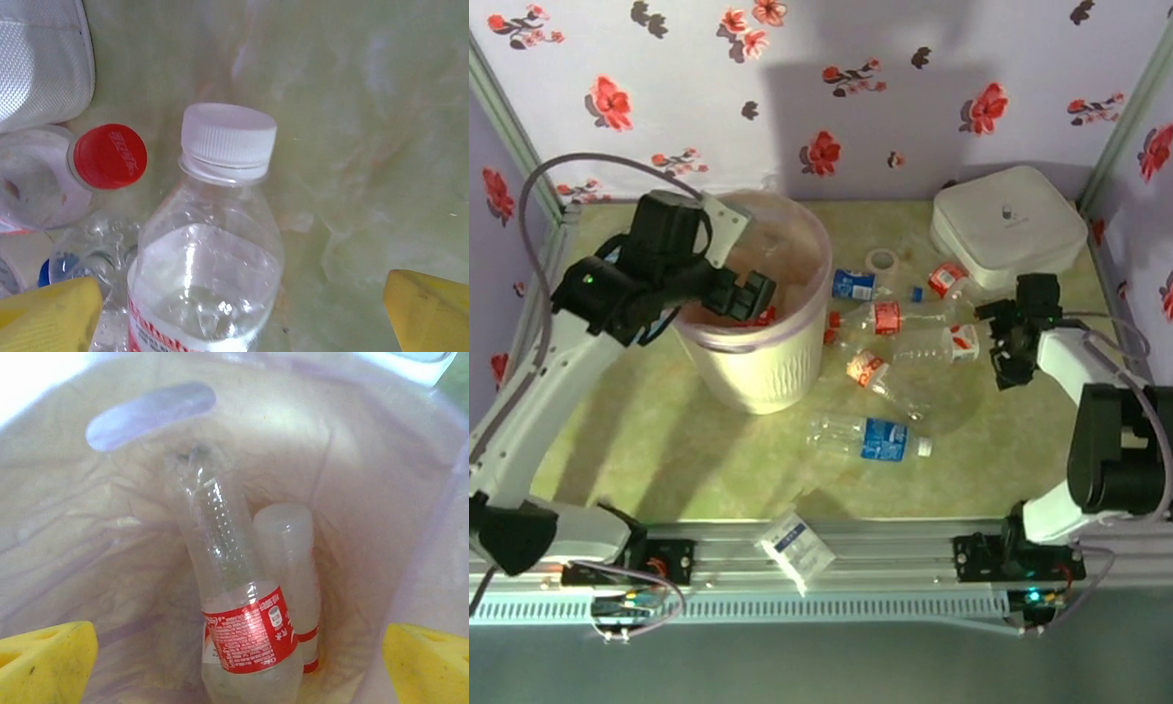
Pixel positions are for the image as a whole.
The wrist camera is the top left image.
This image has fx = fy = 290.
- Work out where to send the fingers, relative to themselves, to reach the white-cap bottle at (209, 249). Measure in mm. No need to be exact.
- left: 11 mm, up: 6 mm and forward: 11 mm
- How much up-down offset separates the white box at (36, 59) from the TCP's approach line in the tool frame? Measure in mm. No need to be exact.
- up: 66 mm
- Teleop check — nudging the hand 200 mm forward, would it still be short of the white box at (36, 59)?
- no
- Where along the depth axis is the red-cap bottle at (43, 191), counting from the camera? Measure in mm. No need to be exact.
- 158 mm
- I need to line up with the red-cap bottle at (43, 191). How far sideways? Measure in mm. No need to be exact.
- left: 110 mm
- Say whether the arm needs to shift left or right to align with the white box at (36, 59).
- left
